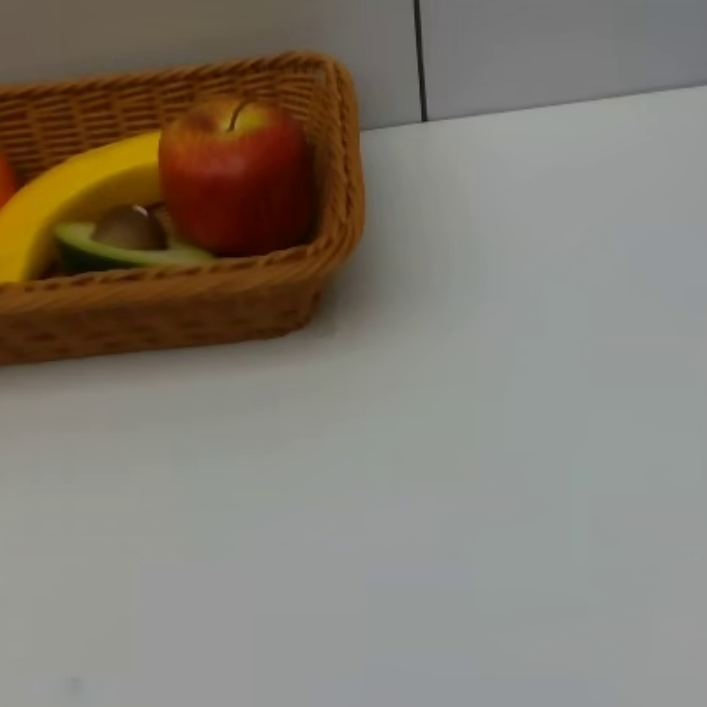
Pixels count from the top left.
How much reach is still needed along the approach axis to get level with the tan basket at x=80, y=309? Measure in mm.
371 mm
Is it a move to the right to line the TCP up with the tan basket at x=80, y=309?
no
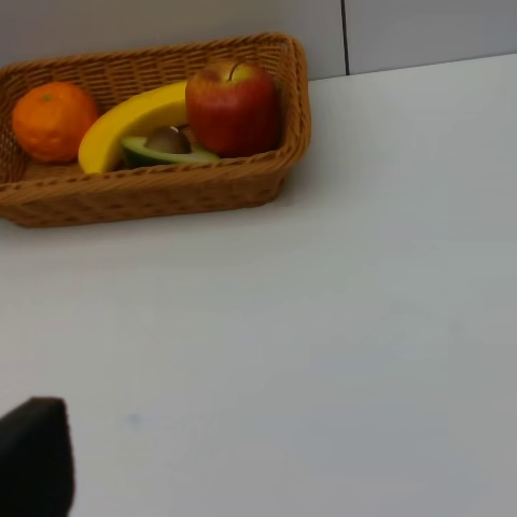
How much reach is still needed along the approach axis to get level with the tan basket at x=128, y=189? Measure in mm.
371 mm
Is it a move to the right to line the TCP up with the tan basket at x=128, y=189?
no
